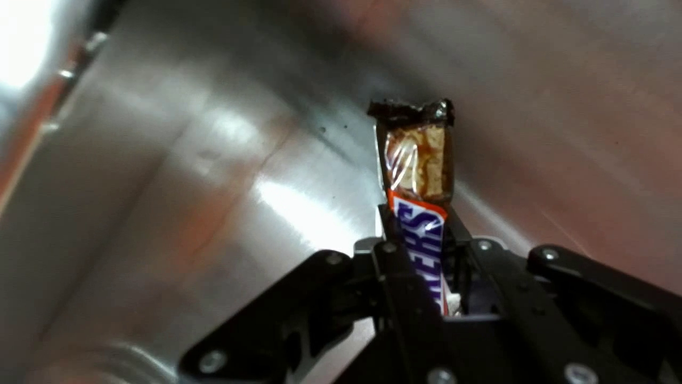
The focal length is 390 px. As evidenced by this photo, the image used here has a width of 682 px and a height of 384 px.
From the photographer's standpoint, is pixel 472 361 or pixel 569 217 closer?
pixel 472 361

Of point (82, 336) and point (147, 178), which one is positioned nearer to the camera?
point (147, 178)

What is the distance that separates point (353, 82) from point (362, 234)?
0.075m

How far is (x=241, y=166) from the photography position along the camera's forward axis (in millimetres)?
193

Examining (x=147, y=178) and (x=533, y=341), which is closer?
(x=533, y=341)

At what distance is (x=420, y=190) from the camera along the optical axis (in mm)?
150

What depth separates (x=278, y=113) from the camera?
18.3cm

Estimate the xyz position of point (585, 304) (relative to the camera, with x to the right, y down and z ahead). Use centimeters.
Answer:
(6.8, 3.3, 11.0)

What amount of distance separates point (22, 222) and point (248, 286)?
130 mm

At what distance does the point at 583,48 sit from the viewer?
16.0 centimetres

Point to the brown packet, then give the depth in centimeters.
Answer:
(418, 160), 15.0 centimeters

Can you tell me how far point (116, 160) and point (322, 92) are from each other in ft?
0.369

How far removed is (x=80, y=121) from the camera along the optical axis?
0.639 feet

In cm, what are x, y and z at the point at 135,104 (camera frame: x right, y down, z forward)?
(-10.2, -4.0, 18.9)

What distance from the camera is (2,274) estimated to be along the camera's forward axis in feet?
0.730

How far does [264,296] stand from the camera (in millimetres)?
104

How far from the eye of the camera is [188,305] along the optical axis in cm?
22.0

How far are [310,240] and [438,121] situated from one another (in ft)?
0.300
